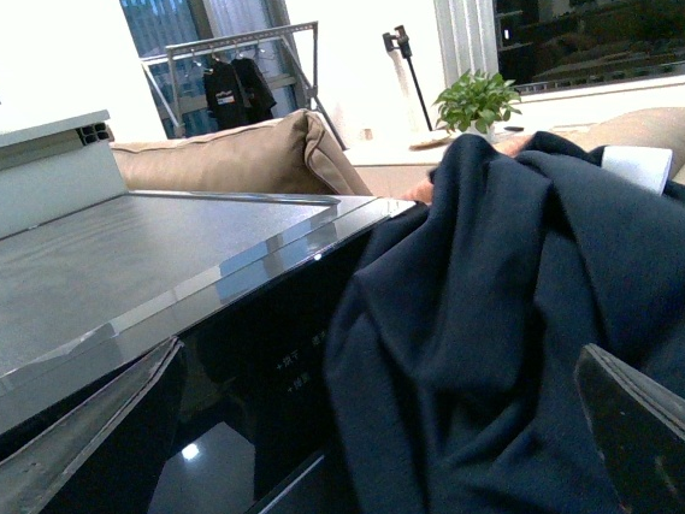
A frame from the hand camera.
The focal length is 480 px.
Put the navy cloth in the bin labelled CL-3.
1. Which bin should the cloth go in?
Bin CL-3
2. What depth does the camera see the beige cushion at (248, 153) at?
700 mm
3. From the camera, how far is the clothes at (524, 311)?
179 mm
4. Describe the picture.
A dark navy cloth is bunched up in front of a gripper beside a grey-topped unit with a glossy black front, with beige cushions, a potted plant and a clothes rack behind.
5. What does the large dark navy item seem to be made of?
It seems to be made of soft fabric.
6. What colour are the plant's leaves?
Green
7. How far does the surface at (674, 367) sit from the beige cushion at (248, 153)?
628 mm
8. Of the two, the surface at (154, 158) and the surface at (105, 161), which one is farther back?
the surface at (154, 158)
